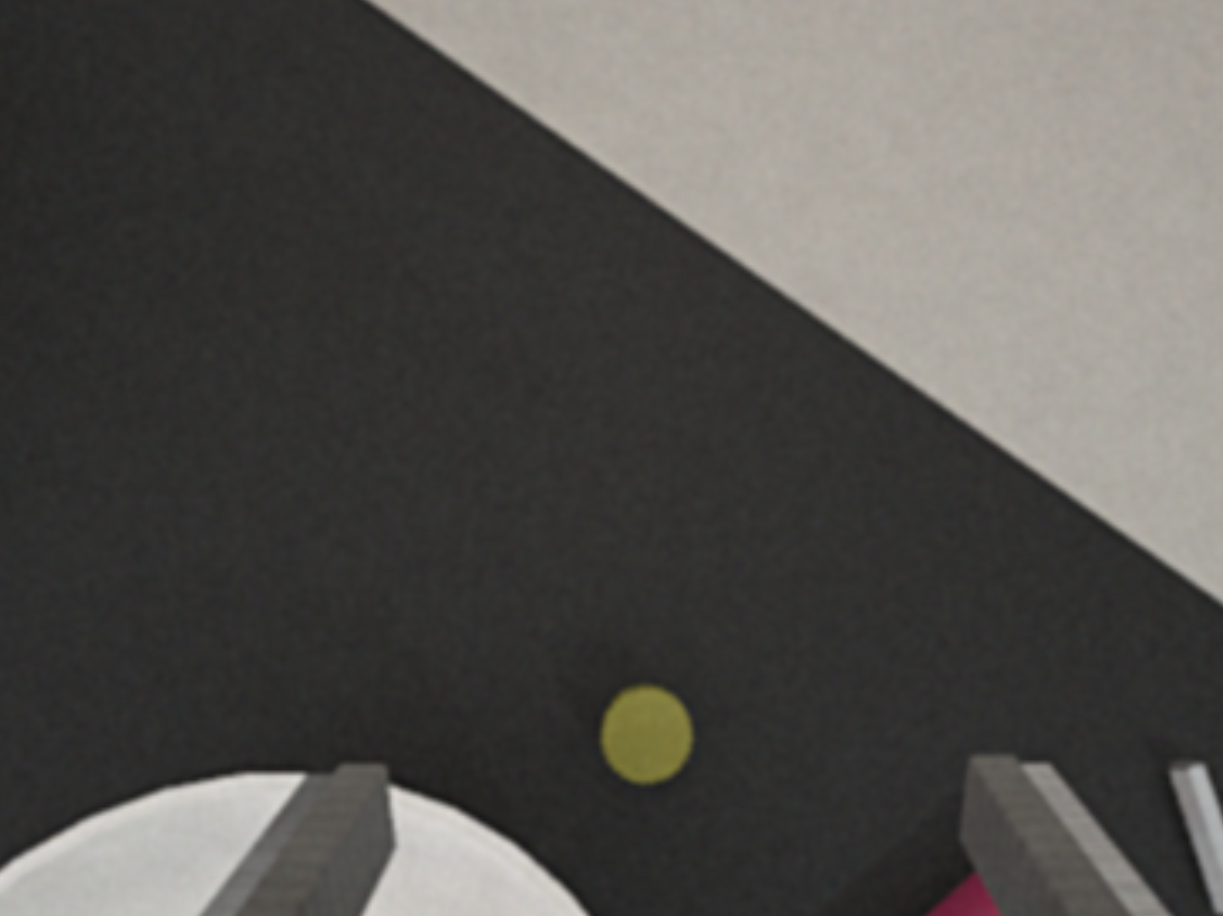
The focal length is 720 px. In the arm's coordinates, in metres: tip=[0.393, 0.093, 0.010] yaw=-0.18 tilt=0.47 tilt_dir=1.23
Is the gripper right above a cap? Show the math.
Cap: at (645, 732)
Where the gripper would land: (653, 734)
Gap right in the picture ~ -0.002 m
Gap up in the picture ~ 0.001 m
Picture right, in the arm's axes = (cos(yaw), sin(yaw)) = (cos(-0.18), sin(-0.18)) = (0.984, -0.179)
Picture up, in the arm's axes = (-sin(yaw), cos(yaw)) = (0.179, 0.984)
Move = gap right * picture right + gap up * picture up = -0.002 * (0.984, -0.179) + 0.001 * (0.179, 0.984) = (-0.002, 0.001) m
Goal = tip + move = (0.393, 0.093) + (-0.002, 0.001) = (0.391, 0.094) m
Length of the move = sqrt((-0.002)**2 + 0.001**2) = 0.002 m
Lined up (within 0.02 m)? 0.002 < 0.02, so yes
